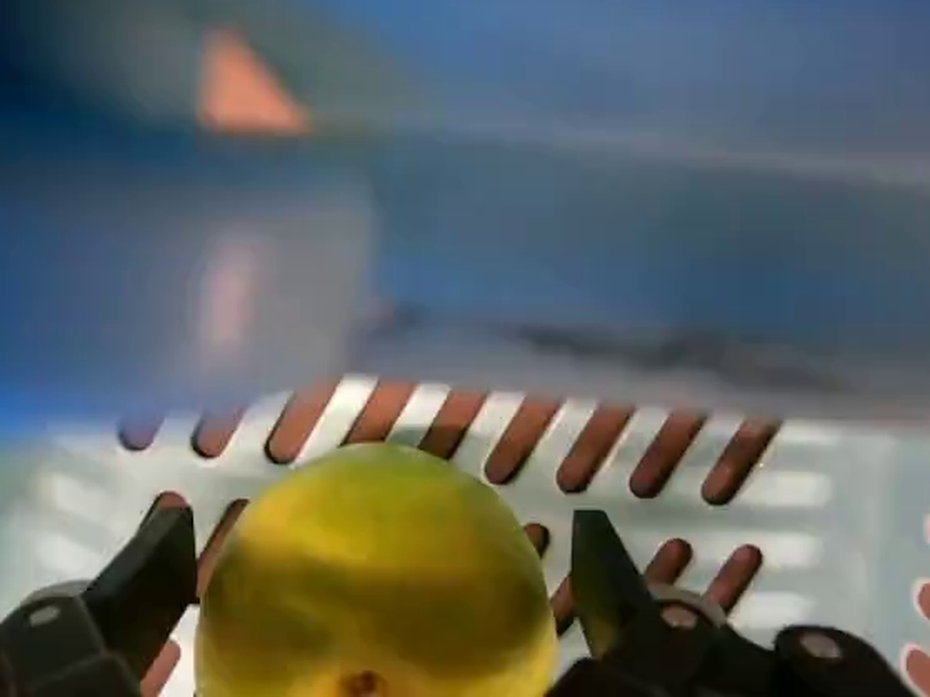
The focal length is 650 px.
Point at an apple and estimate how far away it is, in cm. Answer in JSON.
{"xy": [375, 577], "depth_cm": 12.5}
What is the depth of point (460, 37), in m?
0.178
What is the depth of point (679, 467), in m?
0.192
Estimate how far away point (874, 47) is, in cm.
17.8
